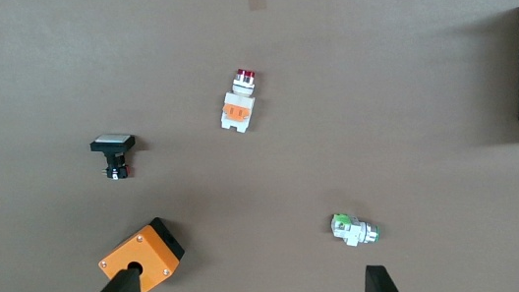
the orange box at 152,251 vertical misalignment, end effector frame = Down 12.7 centimetres
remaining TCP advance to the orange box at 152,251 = 33.4 centimetres
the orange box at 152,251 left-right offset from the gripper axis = Left 16.0 centimetres
